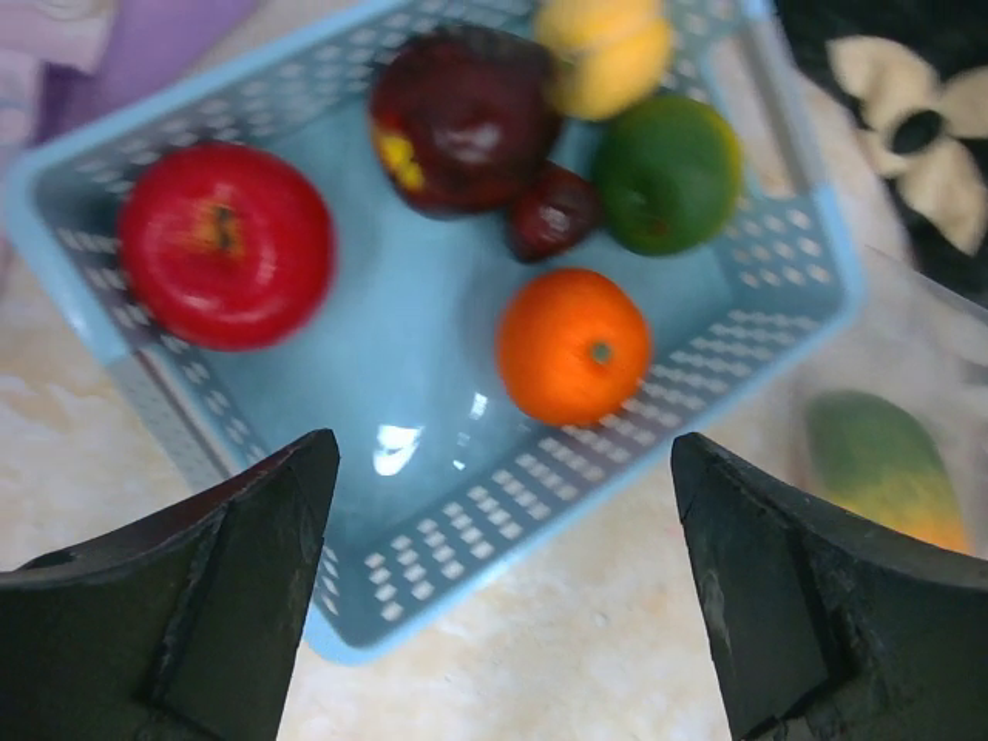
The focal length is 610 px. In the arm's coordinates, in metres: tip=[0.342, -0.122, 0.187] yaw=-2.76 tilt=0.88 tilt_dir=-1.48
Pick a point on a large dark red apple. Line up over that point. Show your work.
Large dark red apple: at (465, 122)
Going straight down, the gripper lands at: (401, 396)
Offset right in the picture ≈ 0.014 m
Offset up in the picture ≈ 0.112 m
Picture right, in the arm's axes = (cos(yaw), sin(yaw)) = (cos(-2.76), sin(-2.76)) = (-0.928, -0.372)
Picture up, in the arm's axes = (-sin(yaw), cos(yaw)) = (0.372, -0.928)
Move = offset right × picture right + offset up × picture up = 0.014 × (-0.928, -0.372) + 0.112 × (0.372, -0.928) = (0.029, -0.109) m
New position = tip + move = (0.342, -0.122) + (0.029, -0.109) = (0.371, -0.231) m
Distance to move = √(0.029² + (-0.109)²) = 0.113 m
Lined up already (within 0.02 m)? 0.113 ≥ 0.02, so no
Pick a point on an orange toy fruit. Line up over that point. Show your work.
Orange toy fruit: at (575, 340)
Going straight down, the gripper lands at: (401, 396)
Offset right in the picture ≈ 0.069 m
Offset up in the picture ≈ 0.028 m
Picture right, in the arm's axes = (cos(yaw), sin(yaw)) = (cos(-2.76), sin(-2.76)) = (-0.928, -0.372)
Picture up, in the arm's axes = (-sin(yaw), cos(yaw)) = (0.372, -0.928)
Move = offset right × picture right + offset up × picture up = 0.069 × (-0.928, -0.372) + 0.028 × (0.372, -0.928) = (-0.054, -0.052) m
New position = tip + move = (0.342, -0.122) + (-0.054, -0.052) = (0.288, -0.174) m
Distance to move = √((-0.054)² + (-0.052)²) = 0.075 m
Lined up already (within 0.02 m)? 0.075 ≥ 0.02, so no
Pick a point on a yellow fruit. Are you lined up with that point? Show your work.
Yellow fruit: at (609, 45)
Going straight down, the gripper lands at: (401, 396)
Offset right in the picture ≈ 0.085 m
Offset up in the picture ≈ 0.160 m
Picture right, in the arm's axes = (cos(yaw), sin(yaw)) = (cos(-2.76), sin(-2.76)) = (-0.928, -0.372)
Picture up, in the arm's axes = (-sin(yaw), cos(yaw)) = (0.372, -0.928)
Move = offset right × picture right + offset up × picture up = 0.085 × (-0.928, -0.372) + 0.160 × (0.372, -0.928) = (-0.019, -0.180) m
New position = tip + move = (0.342, -0.122) + (-0.019, -0.180) = (0.323, -0.302) m
Distance to move = √((-0.019)² + (-0.180)²) = 0.181 m
Lined up (within 0.02 m)? 0.181 ≥ 0.02, so no
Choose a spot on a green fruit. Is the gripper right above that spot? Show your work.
Green fruit: at (667, 173)
Going straight down, the gripper lands at: (401, 396)
Offset right in the picture ≈ 0.110 m
Offset up in the picture ≈ 0.103 m
Picture right, in the arm's axes = (cos(yaw), sin(yaw)) = (cos(-2.76), sin(-2.76)) = (-0.928, -0.372)
Picture up, in the arm's axes = (-sin(yaw), cos(yaw)) = (0.372, -0.928)
Move = offset right × picture right + offset up × picture up = 0.110 × (-0.928, -0.372) + 0.103 × (0.372, -0.928) = (-0.064, -0.137) m
New position = tip + move = (0.342, -0.122) + (-0.064, -0.137) = (0.278, -0.259) m
Distance to move = √((-0.064)² + (-0.137)²) = 0.151 m
Lined up (within 0.02 m)? 0.151 ≥ 0.02, so no
